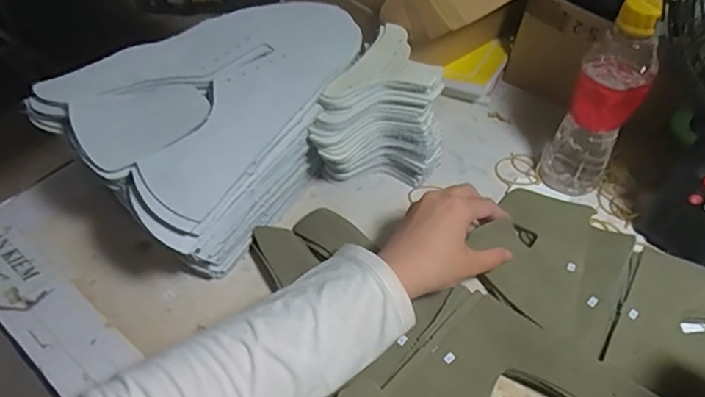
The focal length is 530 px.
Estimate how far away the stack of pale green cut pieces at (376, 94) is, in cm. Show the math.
Endpoints: (389, 23), (389, 175)
Actual size: about 14.5 cm
Size in the image = 175 - 23 = 152 px
Distance from the camera = focal length * actual size / size in the image = 530 * 14.5 / 152 = 50.6 cm
